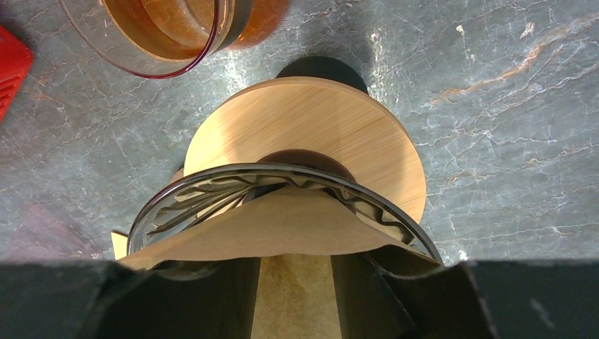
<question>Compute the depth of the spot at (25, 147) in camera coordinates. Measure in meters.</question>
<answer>It's about 0.34 m away.</answer>
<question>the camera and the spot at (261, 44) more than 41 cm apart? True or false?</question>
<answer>false</answer>
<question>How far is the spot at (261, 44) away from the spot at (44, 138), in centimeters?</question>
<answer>Straight line: 27 cm.</answer>
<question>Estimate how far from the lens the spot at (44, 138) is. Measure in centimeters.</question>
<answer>Roughly 33 cm from the viewpoint.</answer>
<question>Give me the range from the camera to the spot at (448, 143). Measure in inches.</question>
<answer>11 in.</answer>
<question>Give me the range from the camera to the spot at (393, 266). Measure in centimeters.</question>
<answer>Roughly 7 cm from the viewpoint.</answer>
